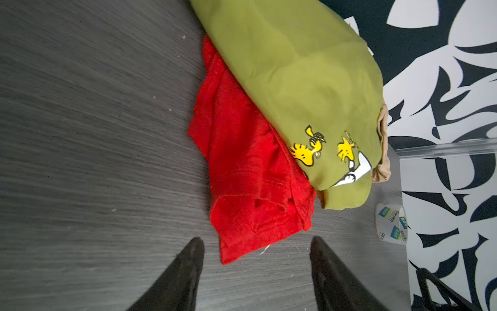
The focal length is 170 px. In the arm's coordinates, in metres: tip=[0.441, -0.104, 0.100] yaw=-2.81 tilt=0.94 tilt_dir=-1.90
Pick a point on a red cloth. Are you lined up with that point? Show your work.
Red cloth: pixel (263, 191)
Going straight down, the gripper lands at: (193, 226)
Error right in the image ≈ 0.049 m
Error up in the image ≈ 0.029 m
Image right, in the arm's axes = (cos(yaw), sin(yaw)) = (cos(-2.81), sin(-2.81)) = (-0.946, -0.326)
Image up, in the arm's axes = (-sin(yaw), cos(yaw)) = (0.326, -0.946)
Move = error right × image right + error up × image up = 0.049 × (-0.946, -0.326) + 0.029 × (0.326, -0.946) = (-0.037, -0.043) m
Goal = tip + move = (0.441, -0.104) + (-0.037, -0.043) = (0.404, -0.147) m
Length of the move = √((-0.037)² + (-0.043)²) = 0.057 m
Lined up (within 0.02 m)? 0.057 ≥ 0.02, so no
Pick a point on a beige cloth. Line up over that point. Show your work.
Beige cloth: pixel (377, 177)
Going straight down, the gripper lands at: (193, 226)
Error right in the image ≈ 0.393 m
Error up in the image ≈ 0.054 m
Image right, in the arm's axes = (cos(yaw), sin(yaw)) = (cos(-2.81), sin(-2.81)) = (-0.946, -0.326)
Image up, in the arm's axes = (-sin(yaw), cos(yaw)) = (0.326, -0.946)
Move = error right × image right + error up × image up = 0.393 × (-0.946, -0.326) + 0.054 × (0.326, -0.946) = (-0.354, -0.179) m
Goal = tip + move = (0.441, -0.104) + (-0.354, -0.179) = (0.087, -0.283) m
Length of the move = √((-0.354)² + (-0.179)²) = 0.397 m
Lined up before moving (within 0.02 m)? 0.397 ≥ 0.02, so no
